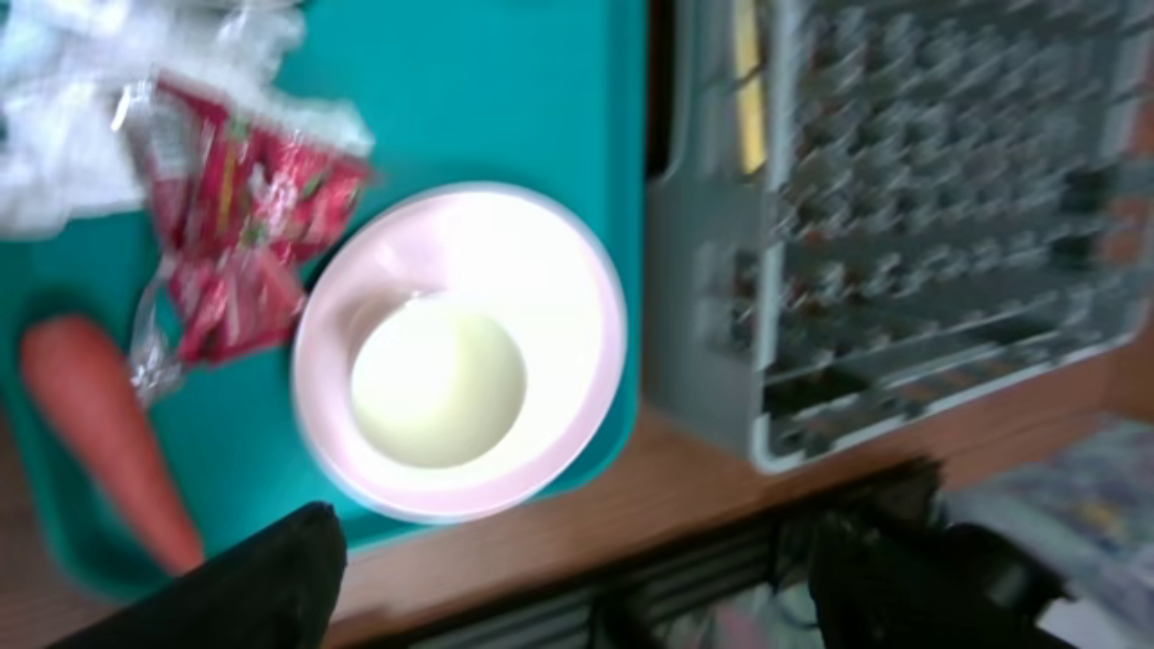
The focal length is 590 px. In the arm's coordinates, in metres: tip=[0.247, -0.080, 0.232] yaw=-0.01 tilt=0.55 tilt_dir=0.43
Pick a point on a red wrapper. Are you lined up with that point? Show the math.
Red wrapper: pixel (255, 188)
Where the gripper would land: (350, 299)
Offset right in the image ≈ -0.039 m
Offset up in the image ≈ 0.054 m
Image right, in the arm's axes = (cos(yaw), sin(yaw)) = (cos(-0.01), sin(-0.01)) = (1.000, -0.010)
Image up, in the arm's axes = (-sin(yaw), cos(yaw)) = (0.010, 1.000)
Move = offset right * image right + offset up * image up = -0.039 * (1.000, -0.010) + 0.054 * (0.010, 1.000) = (-0.038, 0.054) m
New position = tip + move = (0.247, -0.080) + (-0.038, 0.054) = (0.209, -0.026) m
Length of the move = sqrt((-0.038)^2 + 0.054^2) = 0.066 m
Lined up (within 0.02 m)? 0.066 >= 0.02, so no
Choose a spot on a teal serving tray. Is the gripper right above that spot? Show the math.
Teal serving tray: pixel (494, 83)
Where the gripper would land: (350, 299)
Offset right in the image ≈ 0.080 m
Offset up in the image ≈ 0.108 m
Image right, in the arm's axes = (cos(yaw), sin(yaw)) = (cos(-0.01), sin(-0.01)) = (1.000, -0.010)
Image up, in the arm's axes = (-sin(yaw), cos(yaw)) = (0.010, 1.000)
Move = offset right * image right + offset up * image up = 0.080 * (1.000, -0.010) + 0.108 * (0.010, 1.000) = (0.081, 0.107) m
New position = tip + move = (0.247, -0.080) + (0.081, 0.107) = (0.328, 0.027) m
Length of the move = sqrt(0.081^2 + 0.107^2) = 0.134 m
Lined up (within 0.02 m)? 0.134 >= 0.02, so no
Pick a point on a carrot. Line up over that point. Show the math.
Carrot: pixel (74, 368)
Where the gripper would land: (350, 299)
Offset right in the image ≈ -0.109 m
Offset up in the image ≈ -0.018 m
Image right, in the arm's axes = (cos(yaw), sin(yaw)) = (cos(-0.01), sin(-0.01)) = (1.000, -0.010)
Image up, in the arm's axes = (-sin(yaw), cos(yaw)) = (0.010, 1.000)
Move = offset right * image right + offset up * image up = -0.109 * (1.000, -0.010) + (-0.018) * (0.010, 1.000) = (-0.109, -0.017) m
New position = tip + move = (0.247, -0.080) + (-0.109, -0.017) = (0.138, -0.097) m
Length of the move = sqrt((-0.109)^2 + (-0.017)^2) = 0.110 m
Lined up to begin with (within 0.02 m)? 0.110 >= 0.02, so no
